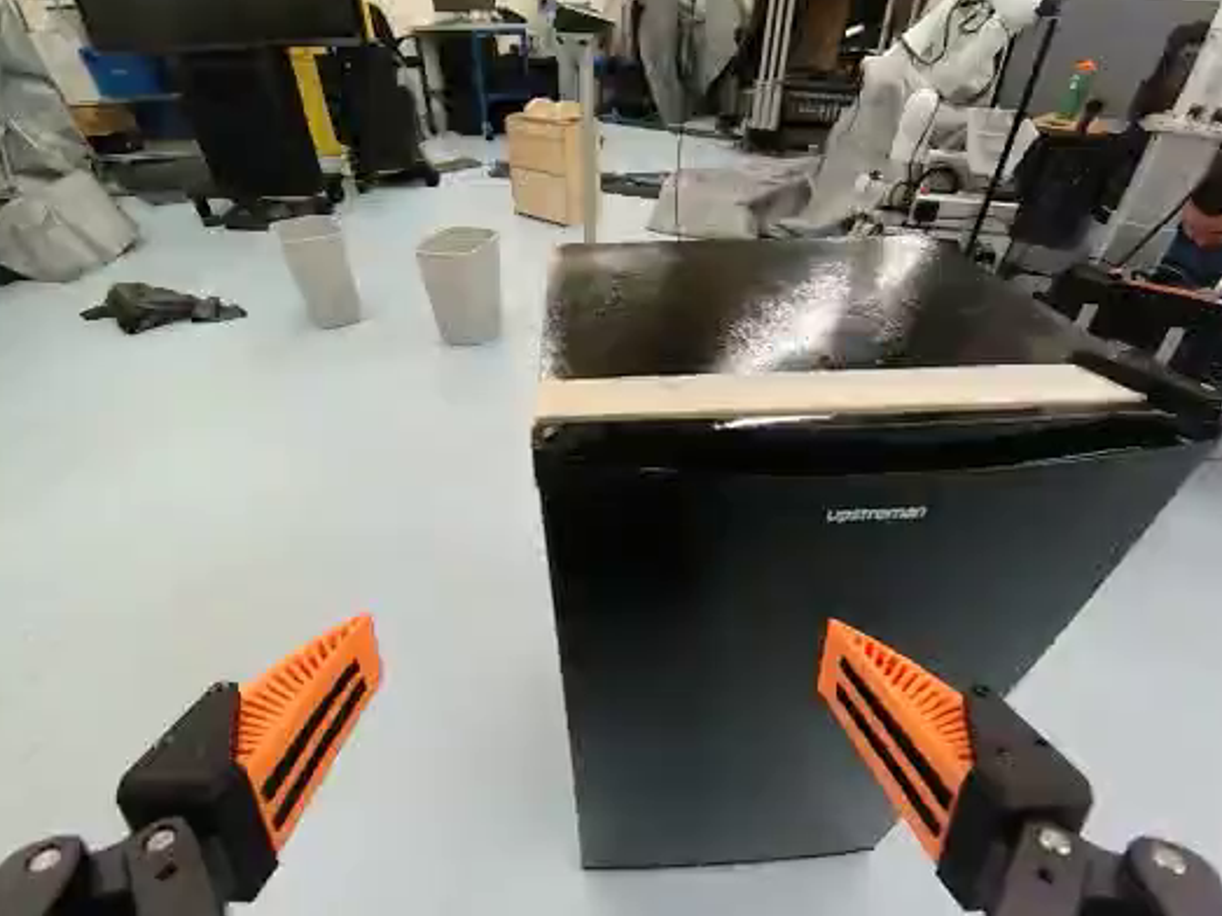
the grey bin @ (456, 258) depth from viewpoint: 202 cm
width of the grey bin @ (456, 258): 27 cm
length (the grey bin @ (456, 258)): 44 cm
